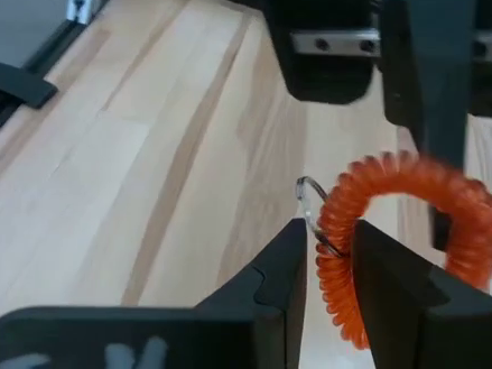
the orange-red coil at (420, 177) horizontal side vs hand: Right.
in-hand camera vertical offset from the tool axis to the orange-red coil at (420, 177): Up: 22mm.
